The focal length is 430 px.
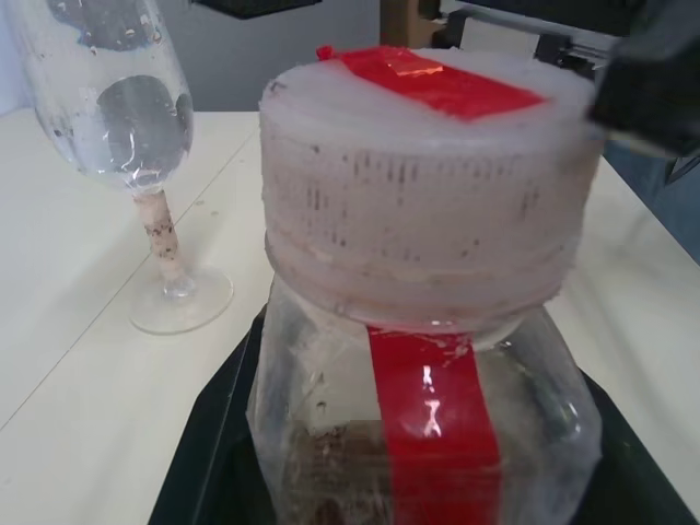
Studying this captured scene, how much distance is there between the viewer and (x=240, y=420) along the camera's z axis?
64 millimetres

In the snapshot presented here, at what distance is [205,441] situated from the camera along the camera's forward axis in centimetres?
6.1

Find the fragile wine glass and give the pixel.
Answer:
(119, 131)

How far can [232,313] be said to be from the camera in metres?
0.281

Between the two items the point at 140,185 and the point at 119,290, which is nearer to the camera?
the point at 140,185

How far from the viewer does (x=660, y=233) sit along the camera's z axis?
1.101ft

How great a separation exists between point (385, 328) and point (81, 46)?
19.2cm

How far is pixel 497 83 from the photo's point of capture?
67mm

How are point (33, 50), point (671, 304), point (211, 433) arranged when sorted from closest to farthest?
point (211, 433) → point (33, 50) → point (671, 304)

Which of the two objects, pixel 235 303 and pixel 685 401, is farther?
pixel 235 303

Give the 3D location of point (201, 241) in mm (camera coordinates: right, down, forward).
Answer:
(-121, -18, 353)

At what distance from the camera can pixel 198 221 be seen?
0.381m

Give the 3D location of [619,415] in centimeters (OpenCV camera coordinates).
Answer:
(4.1, 2.3, 6.6)

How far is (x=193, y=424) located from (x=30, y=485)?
0.194 m

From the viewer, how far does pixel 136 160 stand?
0.214m

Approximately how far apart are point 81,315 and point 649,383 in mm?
341

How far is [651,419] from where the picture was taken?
0.684ft

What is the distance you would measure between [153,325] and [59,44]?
0.532 ft
